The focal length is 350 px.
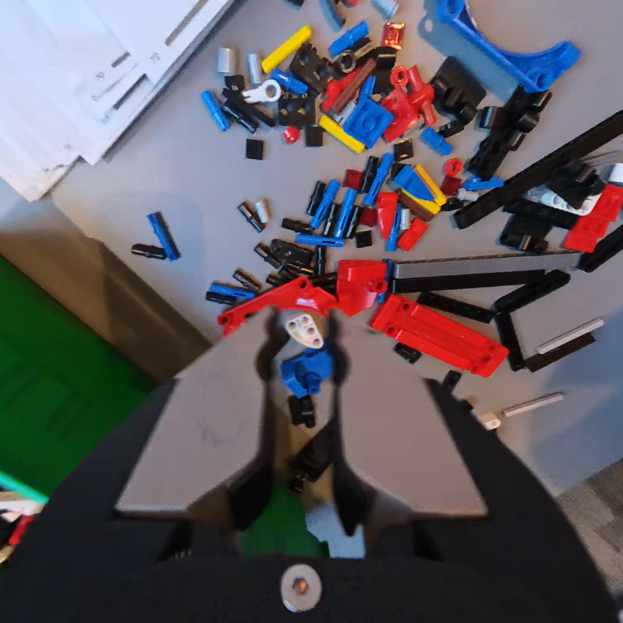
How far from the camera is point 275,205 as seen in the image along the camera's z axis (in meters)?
0.180

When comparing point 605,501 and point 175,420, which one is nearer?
point 175,420

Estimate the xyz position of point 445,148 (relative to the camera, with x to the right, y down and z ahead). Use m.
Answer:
(0.062, -0.075, 0.173)

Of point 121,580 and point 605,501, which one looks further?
point 605,501

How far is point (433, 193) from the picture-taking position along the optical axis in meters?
0.180

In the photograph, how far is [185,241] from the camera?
183mm

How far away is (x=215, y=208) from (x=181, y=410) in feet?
0.401

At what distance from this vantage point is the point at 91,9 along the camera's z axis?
0.447 feet

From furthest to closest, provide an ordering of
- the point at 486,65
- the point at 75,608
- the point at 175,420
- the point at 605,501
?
the point at 605,501 → the point at 486,65 → the point at 175,420 → the point at 75,608

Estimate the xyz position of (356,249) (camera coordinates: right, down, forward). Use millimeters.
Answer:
(24, -32, 191)

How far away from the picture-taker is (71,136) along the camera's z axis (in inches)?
6.05

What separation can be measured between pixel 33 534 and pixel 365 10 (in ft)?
0.654

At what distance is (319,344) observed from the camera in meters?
0.204

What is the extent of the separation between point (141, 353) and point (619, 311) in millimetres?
292

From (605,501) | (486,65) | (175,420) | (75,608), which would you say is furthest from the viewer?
(605,501)

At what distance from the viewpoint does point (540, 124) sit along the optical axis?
17.7 centimetres

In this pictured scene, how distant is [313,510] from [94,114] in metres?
0.286

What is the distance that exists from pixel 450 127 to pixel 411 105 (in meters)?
0.022

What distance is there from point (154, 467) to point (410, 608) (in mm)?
52

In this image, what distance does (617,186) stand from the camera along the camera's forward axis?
188mm

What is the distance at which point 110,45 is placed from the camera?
0.456ft

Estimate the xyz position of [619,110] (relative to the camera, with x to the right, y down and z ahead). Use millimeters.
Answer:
(144, -93, 178)

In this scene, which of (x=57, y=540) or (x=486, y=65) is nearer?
(x=57, y=540)
